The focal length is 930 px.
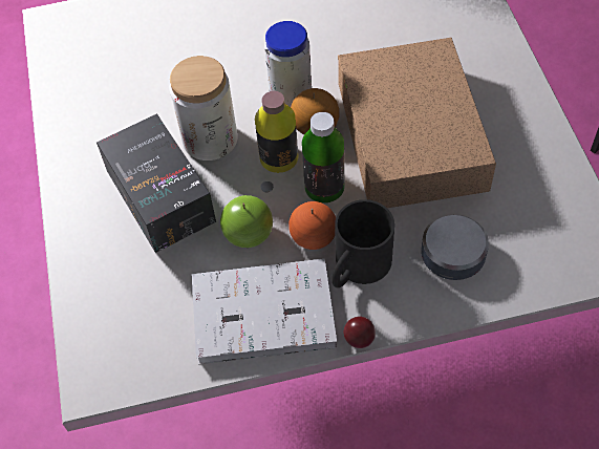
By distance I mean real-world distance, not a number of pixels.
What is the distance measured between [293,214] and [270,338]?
171 mm

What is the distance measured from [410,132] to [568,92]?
4.539ft

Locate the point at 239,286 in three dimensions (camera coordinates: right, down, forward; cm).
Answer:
(-7.8, 8.1, 120.4)

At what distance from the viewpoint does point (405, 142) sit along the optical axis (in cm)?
126.1

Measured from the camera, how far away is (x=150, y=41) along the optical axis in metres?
1.48

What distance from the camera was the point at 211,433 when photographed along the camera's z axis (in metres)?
2.04

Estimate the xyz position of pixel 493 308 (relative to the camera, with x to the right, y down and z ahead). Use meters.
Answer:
(0.248, 0.108, 1.194)

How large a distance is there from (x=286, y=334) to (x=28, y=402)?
1138 millimetres

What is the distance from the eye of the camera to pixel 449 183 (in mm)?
1256

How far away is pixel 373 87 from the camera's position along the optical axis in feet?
4.32

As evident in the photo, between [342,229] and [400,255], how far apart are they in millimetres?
90

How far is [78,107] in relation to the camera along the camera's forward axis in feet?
4.62

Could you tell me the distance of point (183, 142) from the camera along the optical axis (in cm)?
133.3

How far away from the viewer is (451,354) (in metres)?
2.12

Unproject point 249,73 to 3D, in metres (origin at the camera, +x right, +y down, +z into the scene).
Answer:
(-0.078, -0.232, 1.429)

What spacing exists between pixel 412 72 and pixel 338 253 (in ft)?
1.00

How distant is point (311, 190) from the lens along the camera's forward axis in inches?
50.38
